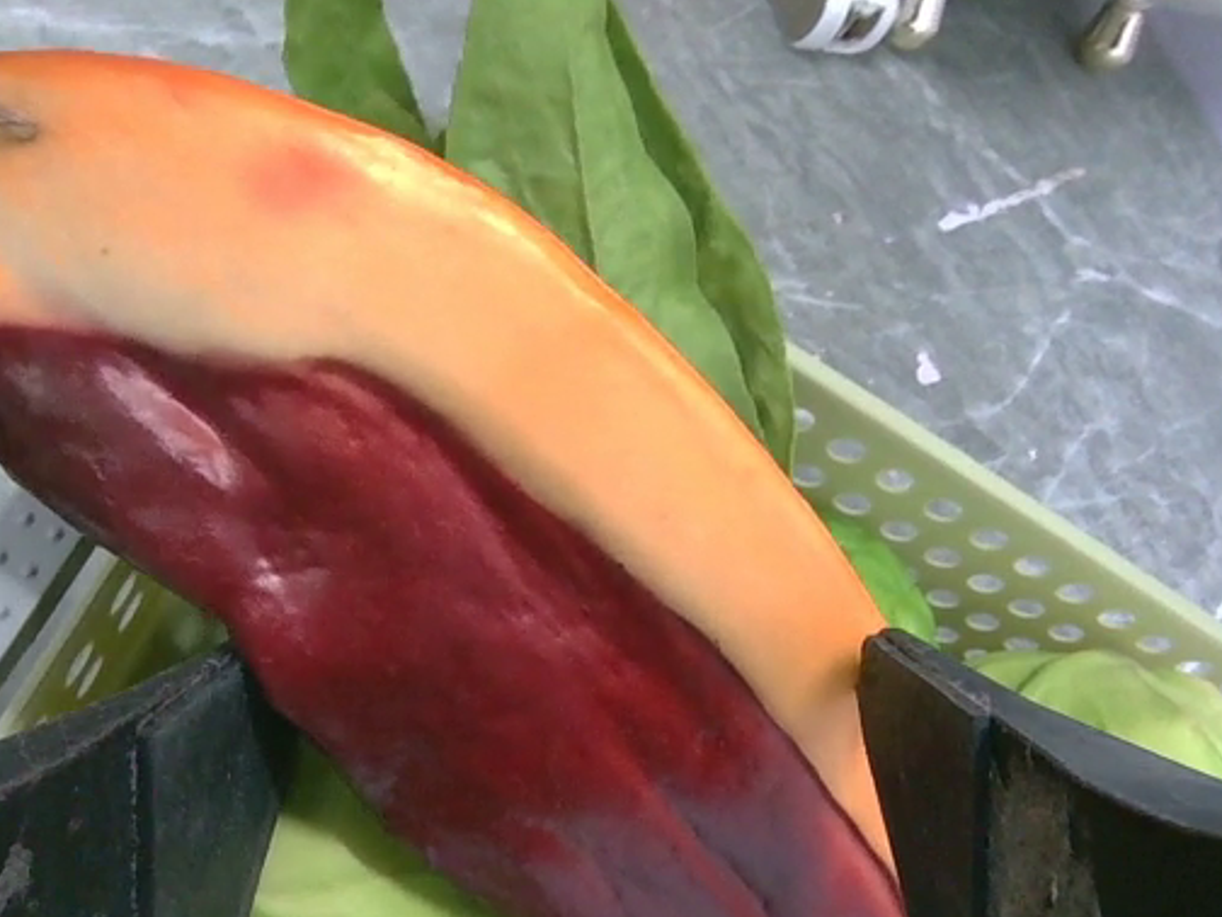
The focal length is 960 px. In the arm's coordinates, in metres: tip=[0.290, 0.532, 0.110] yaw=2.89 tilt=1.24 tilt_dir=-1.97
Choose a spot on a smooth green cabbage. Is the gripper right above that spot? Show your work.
Smooth green cabbage: at (1167, 712)
Going straight down, the gripper lands at: (597, 637)
Gap right in the picture ≈ 0.141 m
Gap up in the picture ≈ -0.003 m
Picture right, in the arm's axes = (cos(yaw), sin(yaw)) = (cos(2.89), sin(2.89)) = (-0.969, 0.249)
Picture up, in the arm's axes = (-sin(yaw), cos(yaw)) = (-0.249, -0.969)
Move = gap right × picture right + gap up × picture up = 0.141 × (-0.969, 0.249) + (-0.003) × (-0.249, -0.969) = (-0.136, 0.038) m
Target = tip + move = (0.290, 0.532) + (-0.136, 0.038) = (0.154, 0.570) m
Length of the move = √((-0.136)² + 0.038²) = 0.141 m
Lined up (within 0.02 m)? 0.141 ≥ 0.02, so no
